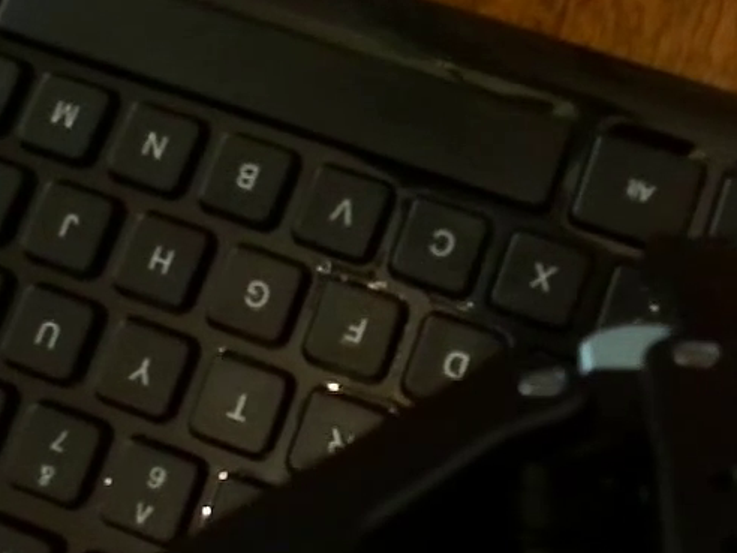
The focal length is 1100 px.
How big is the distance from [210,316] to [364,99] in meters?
0.05

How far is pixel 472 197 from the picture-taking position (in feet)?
0.65

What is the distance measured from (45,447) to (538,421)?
4.61 inches

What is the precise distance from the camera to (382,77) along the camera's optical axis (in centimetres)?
20.0

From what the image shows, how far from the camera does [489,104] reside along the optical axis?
0.642ft

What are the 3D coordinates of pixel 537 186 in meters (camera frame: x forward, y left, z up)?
(0.192, -0.030, 0.016)

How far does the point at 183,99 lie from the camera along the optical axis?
0.688 ft

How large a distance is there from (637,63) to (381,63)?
47 millimetres

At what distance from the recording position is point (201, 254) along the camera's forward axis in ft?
0.66

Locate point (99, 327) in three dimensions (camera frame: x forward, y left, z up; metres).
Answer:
(0.206, 0.048, -0.009)

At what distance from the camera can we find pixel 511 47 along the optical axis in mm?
200

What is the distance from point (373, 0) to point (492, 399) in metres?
0.11

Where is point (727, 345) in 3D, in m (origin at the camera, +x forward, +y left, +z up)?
(0.127, -0.042, -0.008)

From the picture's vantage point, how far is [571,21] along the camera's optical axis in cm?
21.0

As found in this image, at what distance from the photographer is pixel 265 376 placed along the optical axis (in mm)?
197

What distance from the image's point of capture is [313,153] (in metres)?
0.20

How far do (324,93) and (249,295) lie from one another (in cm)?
3.9

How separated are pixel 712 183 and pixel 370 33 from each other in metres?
0.07
